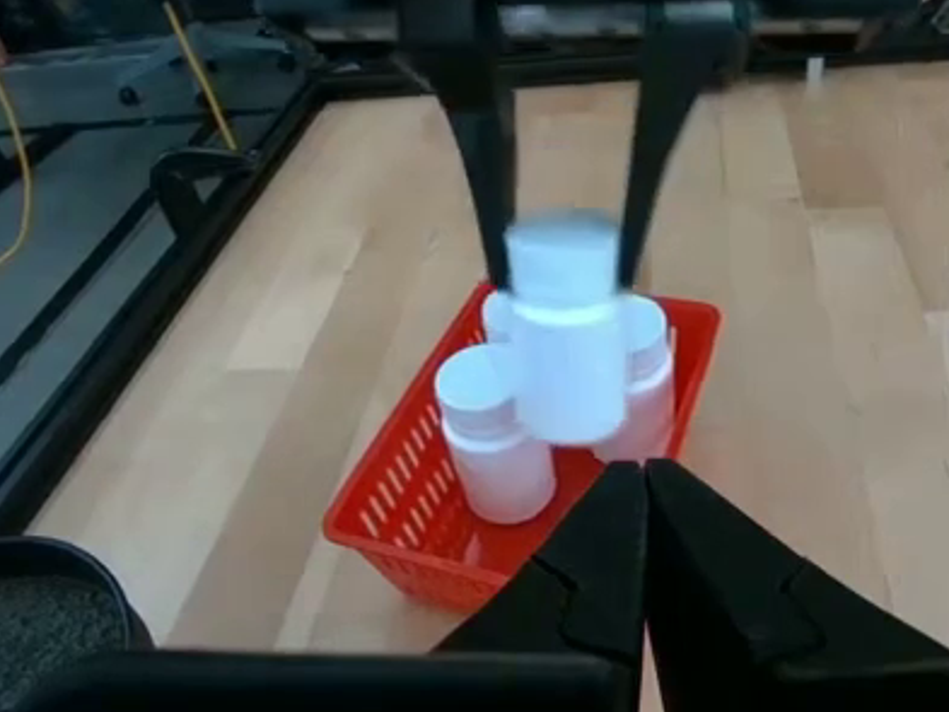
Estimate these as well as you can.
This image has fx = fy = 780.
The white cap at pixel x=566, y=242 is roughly 3.3 cm across.
